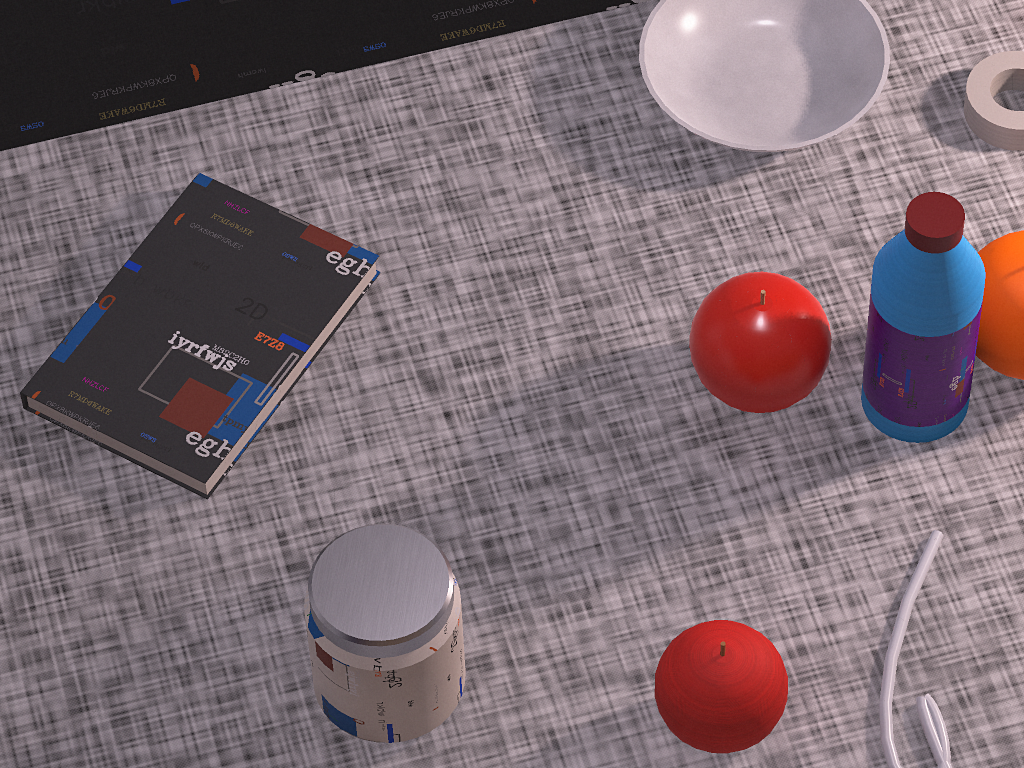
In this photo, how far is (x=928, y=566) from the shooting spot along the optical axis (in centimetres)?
197.3

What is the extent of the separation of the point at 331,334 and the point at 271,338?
1.48 inches

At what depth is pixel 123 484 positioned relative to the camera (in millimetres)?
2021

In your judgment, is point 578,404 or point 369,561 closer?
point 369,561

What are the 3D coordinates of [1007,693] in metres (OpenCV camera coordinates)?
(0.256, 0.160, 1.932)

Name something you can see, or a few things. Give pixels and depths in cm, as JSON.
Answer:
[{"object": "book", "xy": [201, 334], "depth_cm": 205.9}, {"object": "jar", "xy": [385, 633], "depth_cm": 184.8}]

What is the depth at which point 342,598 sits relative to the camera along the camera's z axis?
1861 mm

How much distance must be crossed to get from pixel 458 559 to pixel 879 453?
0.236 meters

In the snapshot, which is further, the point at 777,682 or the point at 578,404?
the point at 578,404

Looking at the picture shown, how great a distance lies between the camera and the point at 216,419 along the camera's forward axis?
2.025 metres

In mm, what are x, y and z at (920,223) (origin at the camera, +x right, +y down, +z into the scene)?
(208, -82, 1908)

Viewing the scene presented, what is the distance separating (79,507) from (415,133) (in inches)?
12.27

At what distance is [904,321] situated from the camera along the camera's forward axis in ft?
6.371

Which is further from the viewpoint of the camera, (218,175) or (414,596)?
(218,175)

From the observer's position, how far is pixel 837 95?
7.088 feet

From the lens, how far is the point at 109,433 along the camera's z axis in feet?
6.631

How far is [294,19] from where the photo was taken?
3.376 metres

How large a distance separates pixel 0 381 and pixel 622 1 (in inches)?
55.65
